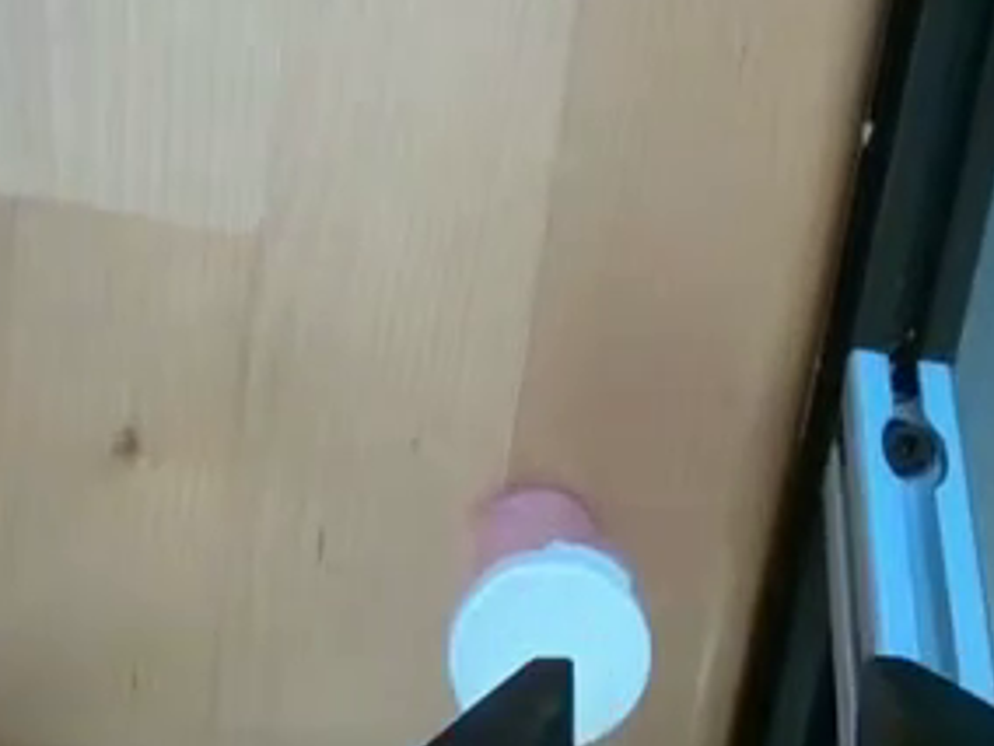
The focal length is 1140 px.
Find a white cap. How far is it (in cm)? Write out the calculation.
Pixel: (551, 607)
Edges: (461, 608), (648, 666)
Span in the image = √((648 - 461)² + (666 - 608)²) = 196 px
Physical span ≈ 2.6 cm
Distance from the camera = focal length × physical span / span in the image = 1140 × 2.6 / 196 = 15.1 cm
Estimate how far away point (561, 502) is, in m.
0.207
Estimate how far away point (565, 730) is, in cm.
9.5
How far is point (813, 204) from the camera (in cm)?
20.2
